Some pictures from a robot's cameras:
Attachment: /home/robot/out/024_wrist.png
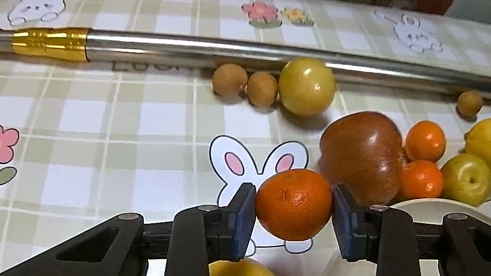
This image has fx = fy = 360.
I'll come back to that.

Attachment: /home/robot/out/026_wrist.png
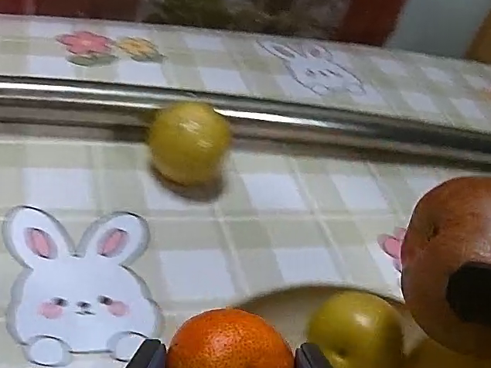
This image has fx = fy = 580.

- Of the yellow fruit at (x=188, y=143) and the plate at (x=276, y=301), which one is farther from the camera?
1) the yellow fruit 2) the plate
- 1)
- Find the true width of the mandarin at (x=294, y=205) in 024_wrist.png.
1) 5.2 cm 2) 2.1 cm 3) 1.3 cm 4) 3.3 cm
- 4)
